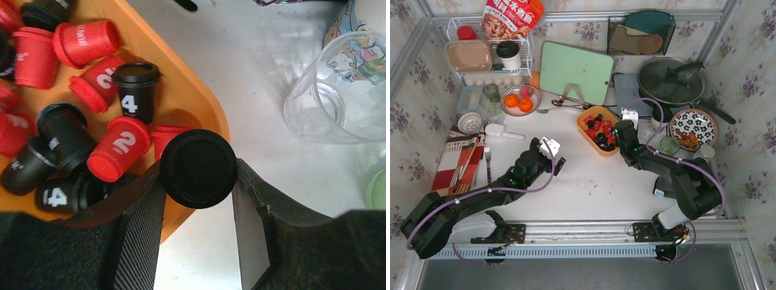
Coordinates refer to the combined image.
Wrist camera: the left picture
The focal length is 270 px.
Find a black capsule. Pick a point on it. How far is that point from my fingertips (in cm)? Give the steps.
Where the fingertips would meet: pixel (190, 167), depth ≈ 14.9 cm
Black capsule: pixel (198, 167), depth ≈ 12.8 cm
Ahead = object depth - fingertip depth = 12.8 - 14.9 = -2.1 cm
Right of the fingertips ≈ 0.5 cm
Down from the fingertips ≈ -0.2 cm
Total distance = √(ahead² + right² + down²) = √((-2.1)² + 0.5² + (-0.2)²) = 2.2 cm
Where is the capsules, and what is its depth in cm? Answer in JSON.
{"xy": [97, 90], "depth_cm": 19.7}
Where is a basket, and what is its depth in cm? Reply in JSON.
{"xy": [185, 81], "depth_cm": 17.8}
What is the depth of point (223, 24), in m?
0.25
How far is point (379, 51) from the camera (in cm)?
18.3
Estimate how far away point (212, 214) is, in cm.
22.0
